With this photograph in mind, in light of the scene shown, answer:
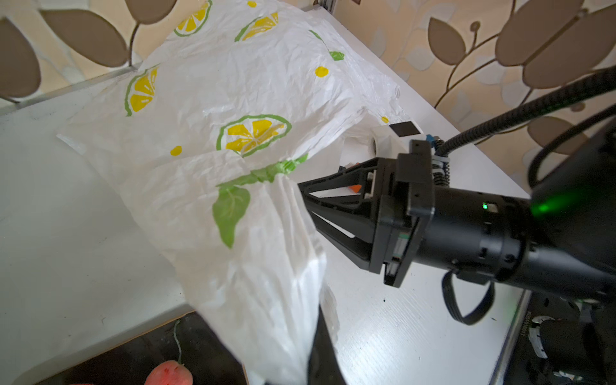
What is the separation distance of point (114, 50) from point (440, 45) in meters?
0.65

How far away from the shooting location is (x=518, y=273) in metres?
0.12

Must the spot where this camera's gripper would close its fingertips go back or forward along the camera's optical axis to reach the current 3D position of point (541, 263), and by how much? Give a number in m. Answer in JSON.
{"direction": "forward", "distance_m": 0.024}

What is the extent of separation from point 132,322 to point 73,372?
5.0 centimetres

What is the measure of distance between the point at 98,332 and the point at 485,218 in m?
0.37

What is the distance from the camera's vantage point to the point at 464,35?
45.1cm

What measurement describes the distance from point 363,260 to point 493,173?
0.46m

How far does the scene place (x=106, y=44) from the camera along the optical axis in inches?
13.70

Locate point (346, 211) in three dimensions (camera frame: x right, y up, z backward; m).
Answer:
(0.027, -0.013, -0.151)

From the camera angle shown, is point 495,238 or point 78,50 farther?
point 78,50

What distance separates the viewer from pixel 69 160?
0.29m

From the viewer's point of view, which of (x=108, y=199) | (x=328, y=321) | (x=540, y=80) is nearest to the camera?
(x=328, y=321)

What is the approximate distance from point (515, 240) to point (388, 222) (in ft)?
0.24

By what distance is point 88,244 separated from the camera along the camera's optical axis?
25.9 centimetres

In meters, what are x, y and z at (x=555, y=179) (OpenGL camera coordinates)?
(0.121, 0.006, -0.104)

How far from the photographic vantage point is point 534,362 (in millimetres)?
305

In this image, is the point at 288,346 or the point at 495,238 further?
the point at 495,238

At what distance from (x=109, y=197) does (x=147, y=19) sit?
290 mm

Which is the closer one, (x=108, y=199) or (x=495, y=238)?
(x=495, y=238)

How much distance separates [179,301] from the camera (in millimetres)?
256

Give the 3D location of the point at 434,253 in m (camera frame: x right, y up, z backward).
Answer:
(0.082, -0.037, -0.138)

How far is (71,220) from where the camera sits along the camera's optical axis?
26.5cm

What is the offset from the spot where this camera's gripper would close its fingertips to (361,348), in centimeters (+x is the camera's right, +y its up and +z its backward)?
(7.0, -13.7, -18.3)

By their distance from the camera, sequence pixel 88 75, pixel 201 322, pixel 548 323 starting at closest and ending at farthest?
pixel 201 322
pixel 548 323
pixel 88 75

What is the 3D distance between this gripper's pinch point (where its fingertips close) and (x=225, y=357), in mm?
201

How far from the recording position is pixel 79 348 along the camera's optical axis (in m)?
0.22

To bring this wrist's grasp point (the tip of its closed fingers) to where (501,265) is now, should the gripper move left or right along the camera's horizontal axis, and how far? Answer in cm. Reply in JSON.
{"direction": "right", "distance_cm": 11.6}
